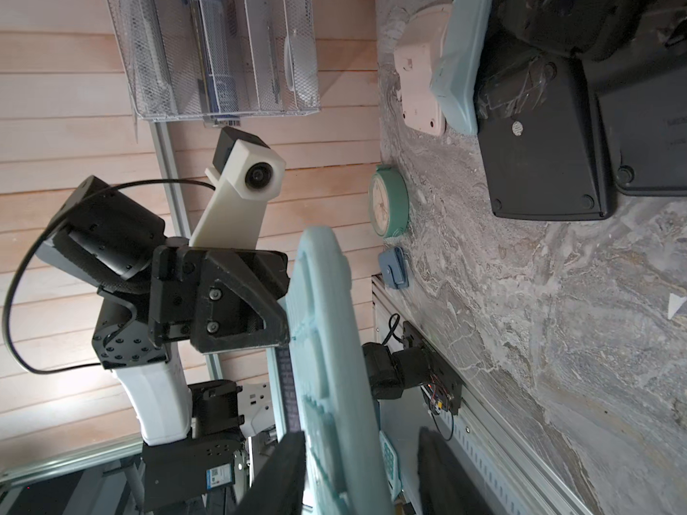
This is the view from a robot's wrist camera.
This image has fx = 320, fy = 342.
[INFO] point (585,97) depth estimate: 229 millimeters
[INFO] point (468,285) depth estimate: 451 millimeters
[INFO] point (179,165) depth estimate: 686 millimeters
[INFO] point (579,18) depth estimate: 194 millimeters
[INFO] point (606,187) depth estimate: 237 millimeters
